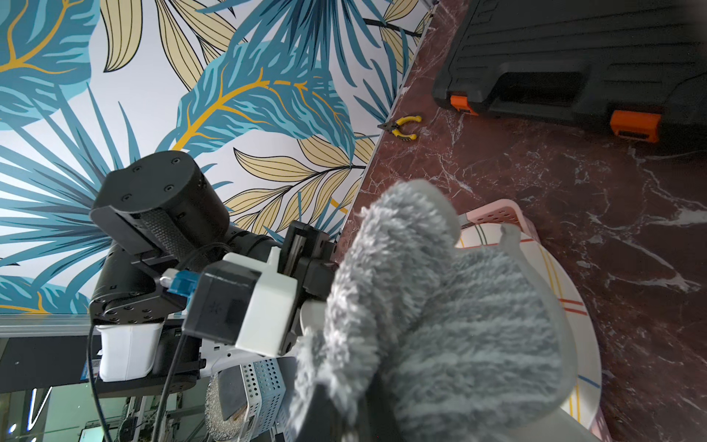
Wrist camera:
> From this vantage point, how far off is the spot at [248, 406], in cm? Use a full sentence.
Seen from the camera, the spot at [248, 406] lies at a depth of 70.4 cm.
